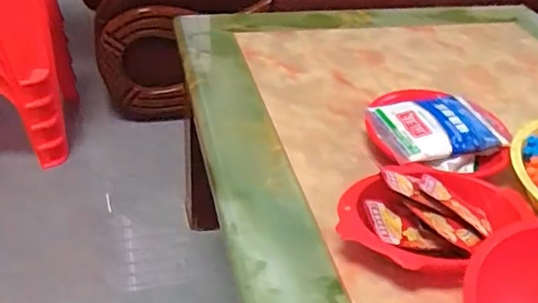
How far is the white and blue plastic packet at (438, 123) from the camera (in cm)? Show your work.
Opposite edges: (378, 136), (496, 119)
True size ≈ 15.9 cm
Size in pixels = √((496 − 378)² + (136 − 119)²) = 119 px
Focal length ≈ 530 px
Distance = focal length × true size / size in pixels = 530 × 15.9 / 119 = 70.8 cm
